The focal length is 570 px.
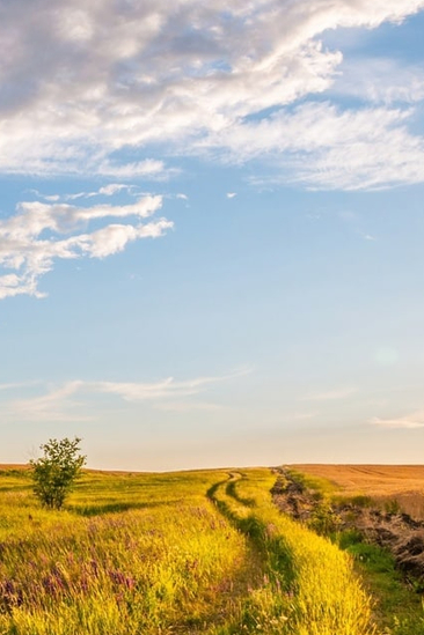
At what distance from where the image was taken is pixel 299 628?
6.48 meters

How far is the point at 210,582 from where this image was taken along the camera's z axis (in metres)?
10.9

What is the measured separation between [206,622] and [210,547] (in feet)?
15.0

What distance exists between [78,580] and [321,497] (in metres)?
32.0

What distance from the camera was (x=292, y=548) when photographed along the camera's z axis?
1344 cm

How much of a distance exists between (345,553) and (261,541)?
2.87 meters

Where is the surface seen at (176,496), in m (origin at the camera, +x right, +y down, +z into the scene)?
(-2.38, 12.19, 37.64)

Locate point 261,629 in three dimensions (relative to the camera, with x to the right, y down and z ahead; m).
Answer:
(0.63, 4.05, 7.18)

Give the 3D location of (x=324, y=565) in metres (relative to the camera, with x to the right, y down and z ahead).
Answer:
(2.29, 5.07, 11.41)

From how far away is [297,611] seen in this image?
296 inches

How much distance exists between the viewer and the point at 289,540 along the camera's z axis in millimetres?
14529

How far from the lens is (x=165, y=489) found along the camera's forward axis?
157 ft

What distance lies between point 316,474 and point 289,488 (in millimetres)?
26420

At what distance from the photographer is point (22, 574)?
9.99 metres

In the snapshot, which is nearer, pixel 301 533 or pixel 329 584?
pixel 329 584

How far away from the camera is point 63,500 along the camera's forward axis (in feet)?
110

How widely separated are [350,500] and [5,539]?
77.5 feet

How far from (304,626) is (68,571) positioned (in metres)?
4.75

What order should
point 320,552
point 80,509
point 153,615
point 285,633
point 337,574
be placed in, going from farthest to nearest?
point 80,509 → point 320,552 → point 337,574 → point 153,615 → point 285,633

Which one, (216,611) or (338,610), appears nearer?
(338,610)

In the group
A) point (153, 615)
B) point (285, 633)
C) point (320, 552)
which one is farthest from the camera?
point (320, 552)

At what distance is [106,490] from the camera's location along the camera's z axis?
173ft

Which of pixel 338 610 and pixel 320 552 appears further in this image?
pixel 320 552
